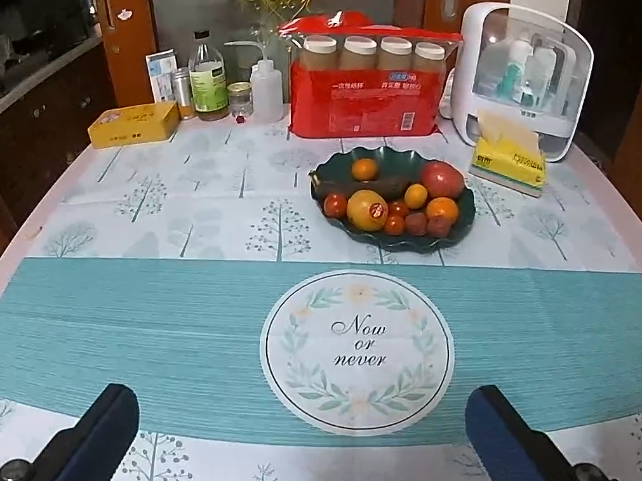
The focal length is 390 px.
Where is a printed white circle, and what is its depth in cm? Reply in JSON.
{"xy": [357, 353], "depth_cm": 39.5}
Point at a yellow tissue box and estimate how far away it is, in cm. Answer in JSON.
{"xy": [153, 121], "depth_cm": 69.9}
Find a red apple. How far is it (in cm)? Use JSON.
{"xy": [442, 181], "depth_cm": 51.4}
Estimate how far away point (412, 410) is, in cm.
35.0
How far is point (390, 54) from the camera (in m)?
0.582
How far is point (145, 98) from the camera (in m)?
0.833
